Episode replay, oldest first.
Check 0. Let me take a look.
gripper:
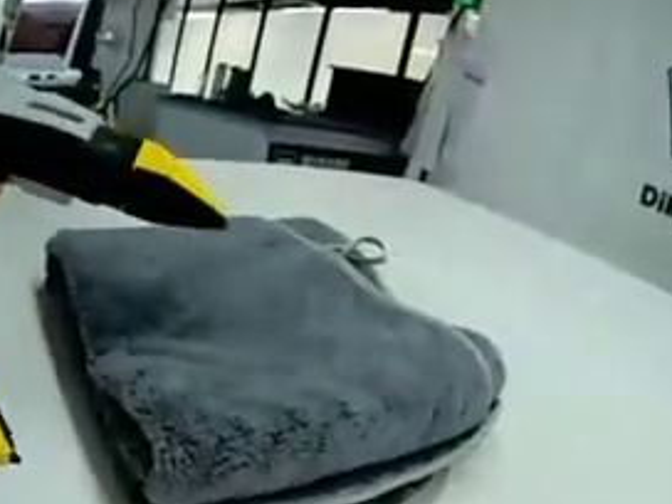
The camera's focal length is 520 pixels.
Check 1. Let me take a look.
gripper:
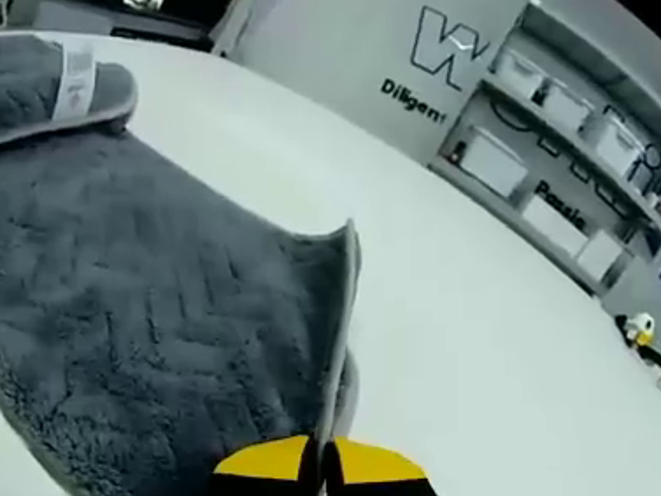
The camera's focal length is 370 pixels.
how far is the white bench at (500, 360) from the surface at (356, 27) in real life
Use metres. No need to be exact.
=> 2.67 metres.
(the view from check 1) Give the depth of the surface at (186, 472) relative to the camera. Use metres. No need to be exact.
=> 0.09 metres.
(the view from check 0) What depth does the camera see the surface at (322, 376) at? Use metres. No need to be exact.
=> 0.18 metres.
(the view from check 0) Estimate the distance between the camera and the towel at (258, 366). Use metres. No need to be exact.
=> 0.18 metres.
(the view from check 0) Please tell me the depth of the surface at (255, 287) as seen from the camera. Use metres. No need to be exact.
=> 0.26 metres.
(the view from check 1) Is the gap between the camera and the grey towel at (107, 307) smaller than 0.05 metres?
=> No.
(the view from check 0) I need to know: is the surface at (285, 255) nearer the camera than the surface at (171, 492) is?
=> No.
